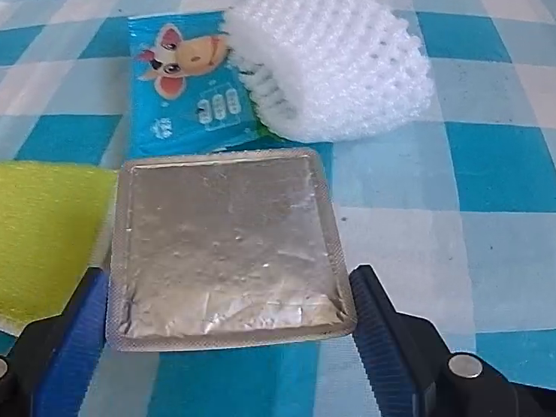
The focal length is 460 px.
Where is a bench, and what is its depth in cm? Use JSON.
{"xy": [495, 188], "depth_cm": 18.6}
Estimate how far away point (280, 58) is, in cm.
18.1
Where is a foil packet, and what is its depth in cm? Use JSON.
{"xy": [228, 256], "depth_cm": 12.1}
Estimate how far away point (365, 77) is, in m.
0.175
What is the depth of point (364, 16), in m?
0.185
